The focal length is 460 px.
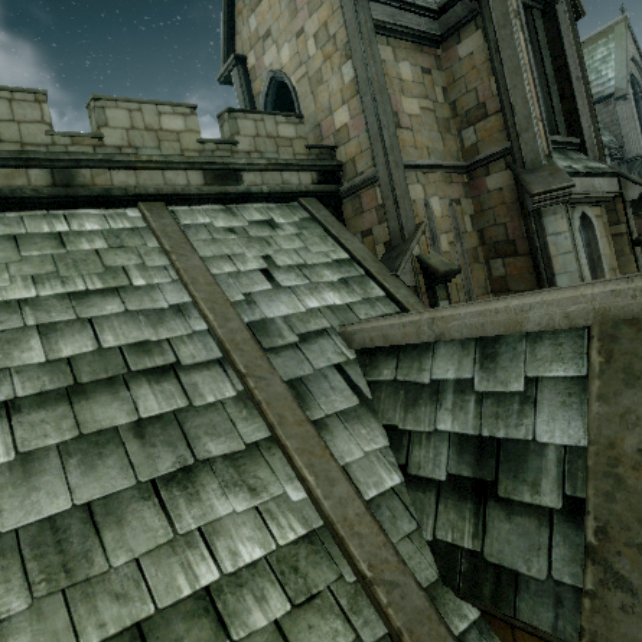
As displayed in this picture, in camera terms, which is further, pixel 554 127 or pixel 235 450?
pixel 554 127

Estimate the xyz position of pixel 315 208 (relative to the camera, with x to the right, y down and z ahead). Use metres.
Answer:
(-0.18, -2.85, 11.66)

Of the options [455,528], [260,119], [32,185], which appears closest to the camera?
[455,528]

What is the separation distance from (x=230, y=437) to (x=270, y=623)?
219 cm

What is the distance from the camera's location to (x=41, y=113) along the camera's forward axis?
8292mm

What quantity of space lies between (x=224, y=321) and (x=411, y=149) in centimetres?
705

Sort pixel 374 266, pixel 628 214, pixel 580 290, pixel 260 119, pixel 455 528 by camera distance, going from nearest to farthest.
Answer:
pixel 580 290 → pixel 455 528 → pixel 374 266 → pixel 260 119 → pixel 628 214

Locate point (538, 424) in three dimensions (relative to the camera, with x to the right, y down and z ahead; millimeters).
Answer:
(2386, 1144, 5285)

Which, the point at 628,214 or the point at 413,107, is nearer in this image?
the point at 413,107

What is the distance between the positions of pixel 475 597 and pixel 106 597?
3.91 m

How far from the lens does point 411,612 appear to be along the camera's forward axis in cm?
513

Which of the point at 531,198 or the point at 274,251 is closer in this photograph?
the point at 274,251

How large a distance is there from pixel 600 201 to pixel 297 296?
9.38 metres

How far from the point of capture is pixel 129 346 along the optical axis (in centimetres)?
667

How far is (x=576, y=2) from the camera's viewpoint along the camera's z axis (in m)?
13.4

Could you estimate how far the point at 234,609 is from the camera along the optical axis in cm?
469

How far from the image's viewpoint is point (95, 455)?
17.5ft

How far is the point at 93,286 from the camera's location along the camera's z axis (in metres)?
7.31

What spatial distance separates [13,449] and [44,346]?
161cm

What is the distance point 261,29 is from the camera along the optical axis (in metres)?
14.3

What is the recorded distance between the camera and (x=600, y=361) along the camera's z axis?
4876 millimetres

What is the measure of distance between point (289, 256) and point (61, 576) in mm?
6959

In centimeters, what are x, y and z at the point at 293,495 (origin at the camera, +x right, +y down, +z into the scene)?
(-36, 219, 583)
